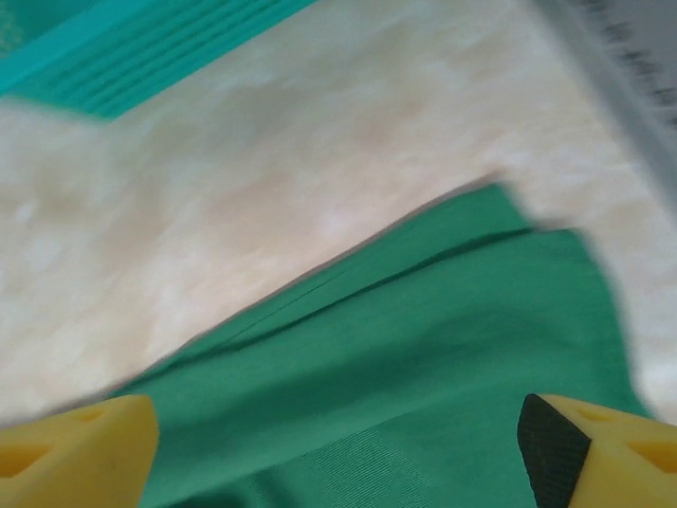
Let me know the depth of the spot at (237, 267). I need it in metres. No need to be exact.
0.26 metres
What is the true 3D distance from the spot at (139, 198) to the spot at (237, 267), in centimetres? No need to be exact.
8 centimetres
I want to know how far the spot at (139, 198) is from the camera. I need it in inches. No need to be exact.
11 inches
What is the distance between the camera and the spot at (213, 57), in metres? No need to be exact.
0.27 metres
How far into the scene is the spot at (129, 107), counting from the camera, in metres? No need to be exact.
0.27 metres
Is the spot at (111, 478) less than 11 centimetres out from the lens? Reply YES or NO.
YES
